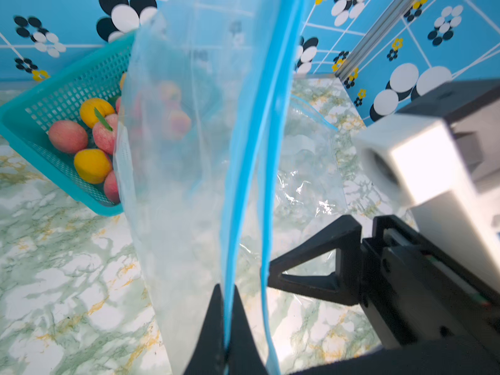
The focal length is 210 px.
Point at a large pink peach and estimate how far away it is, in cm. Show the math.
Pixel: (68, 137)
Edge pixels: (64, 152), (72, 121)
Size in pixels = √((72 - 64)² + (152 - 121)²) = 32 px
True size ≈ 6.0 cm
Distance = focal length × true size / size in pixels = 210 × 6.0 / 32 = 39.4 cm
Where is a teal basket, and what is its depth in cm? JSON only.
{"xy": [25, 117], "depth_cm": 37.3}
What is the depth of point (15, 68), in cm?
46.6
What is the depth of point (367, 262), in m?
0.154
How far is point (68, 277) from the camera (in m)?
0.368
